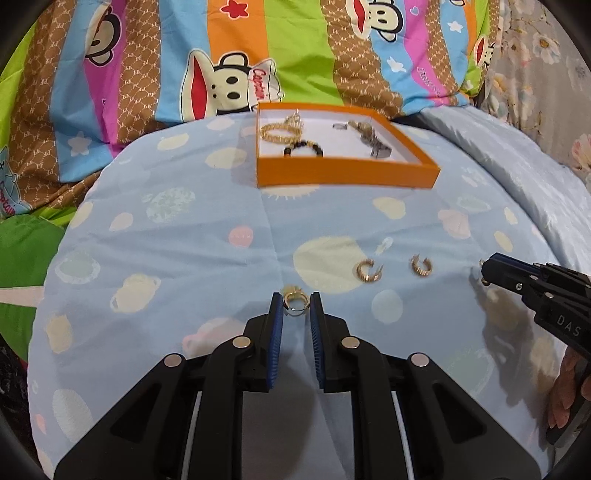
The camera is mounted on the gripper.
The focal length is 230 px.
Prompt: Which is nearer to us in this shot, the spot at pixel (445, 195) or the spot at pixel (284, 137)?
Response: The spot at pixel (445, 195)

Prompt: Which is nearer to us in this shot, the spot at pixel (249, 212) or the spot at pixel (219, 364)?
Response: The spot at pixel (219, 364)

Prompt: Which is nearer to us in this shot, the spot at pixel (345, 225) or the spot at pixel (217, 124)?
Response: The spot at pixel (345, 225)

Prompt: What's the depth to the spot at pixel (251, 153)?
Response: ~0.257 m

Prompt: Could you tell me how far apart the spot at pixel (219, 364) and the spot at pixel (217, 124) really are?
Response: ~0.357 m

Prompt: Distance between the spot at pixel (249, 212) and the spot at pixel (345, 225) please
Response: ~0.082 m

